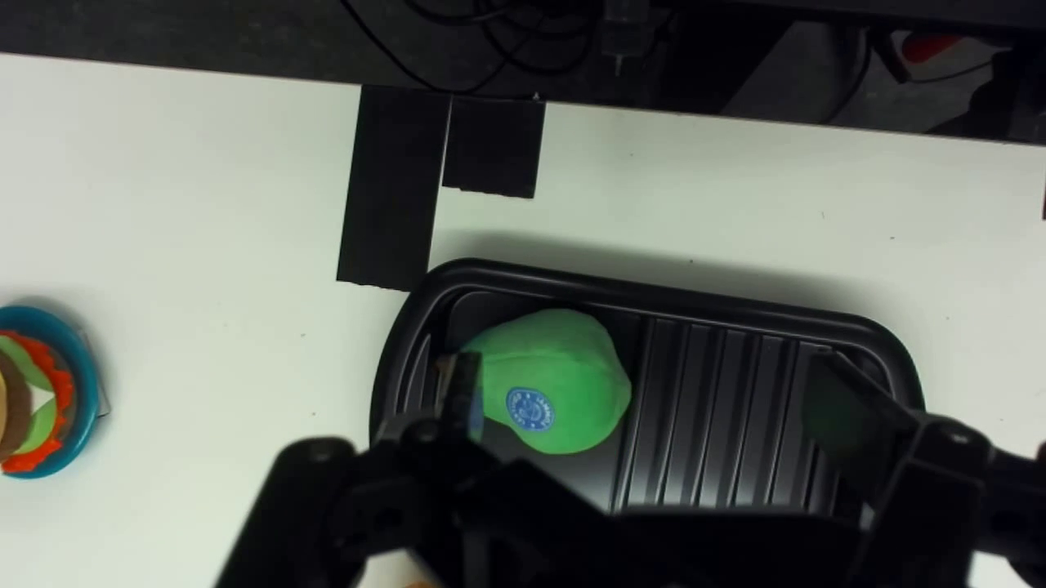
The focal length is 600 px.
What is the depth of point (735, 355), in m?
0.298
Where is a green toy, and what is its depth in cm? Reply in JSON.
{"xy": [564, 371], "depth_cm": 25.2}
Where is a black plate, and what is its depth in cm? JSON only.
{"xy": [695, 466], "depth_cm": 30.2}
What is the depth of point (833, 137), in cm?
29.3
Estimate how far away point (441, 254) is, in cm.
32.1
